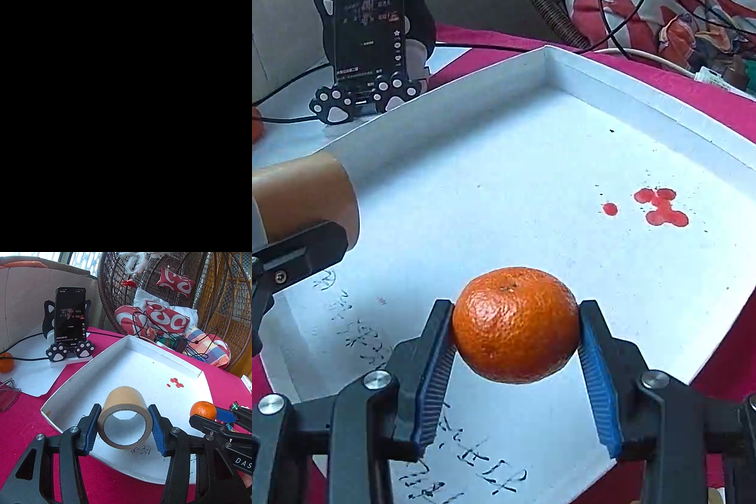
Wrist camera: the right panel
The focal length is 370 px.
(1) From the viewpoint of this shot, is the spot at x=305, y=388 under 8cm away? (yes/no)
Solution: No
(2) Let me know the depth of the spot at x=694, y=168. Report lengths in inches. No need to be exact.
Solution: 10in
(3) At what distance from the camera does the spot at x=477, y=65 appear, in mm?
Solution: 373mm
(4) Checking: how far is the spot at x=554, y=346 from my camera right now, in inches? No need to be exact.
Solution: 4in
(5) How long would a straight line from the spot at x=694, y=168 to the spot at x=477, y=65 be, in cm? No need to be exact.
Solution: 26cm
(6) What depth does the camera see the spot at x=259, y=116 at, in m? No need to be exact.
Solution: 0.31m
